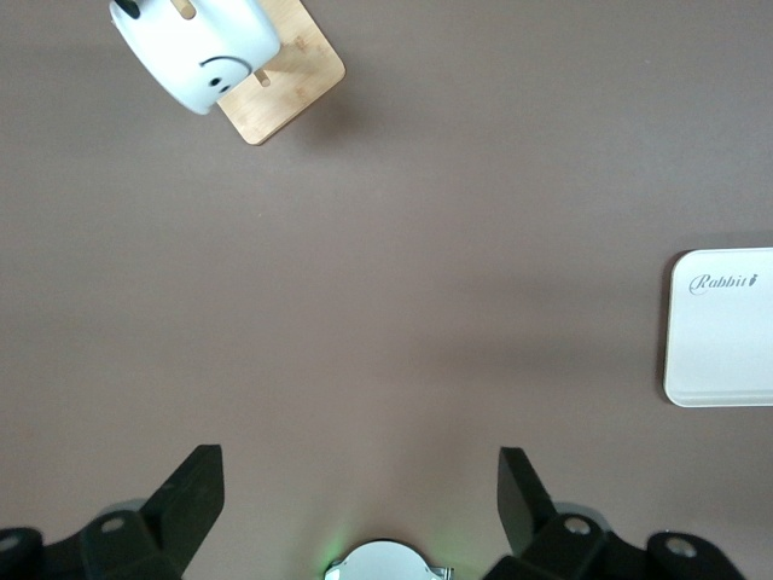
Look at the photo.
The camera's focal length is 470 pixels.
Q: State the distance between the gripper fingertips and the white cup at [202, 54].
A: About 0.322 m.
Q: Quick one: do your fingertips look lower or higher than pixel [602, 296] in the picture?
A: Lower.
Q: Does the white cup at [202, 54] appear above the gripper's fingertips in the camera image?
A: Yes.
